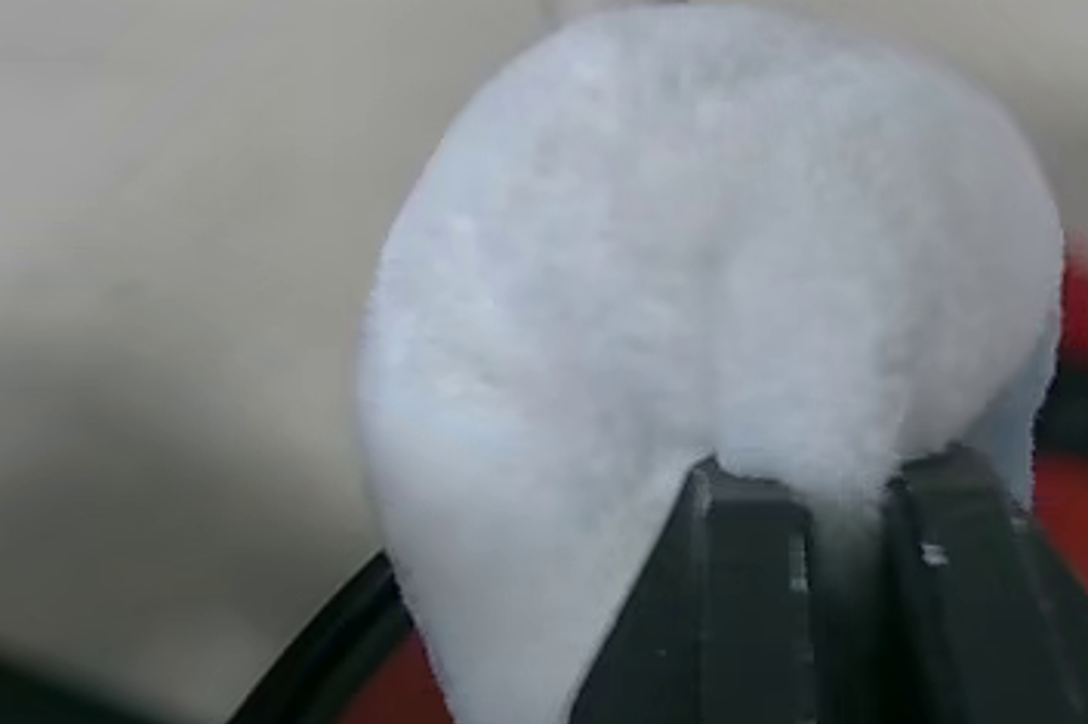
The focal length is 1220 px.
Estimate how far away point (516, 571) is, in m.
0.096
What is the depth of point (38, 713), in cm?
12.8
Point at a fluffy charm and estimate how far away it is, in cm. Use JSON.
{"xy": [747, 238], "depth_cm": 9.0}
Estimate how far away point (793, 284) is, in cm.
8.8
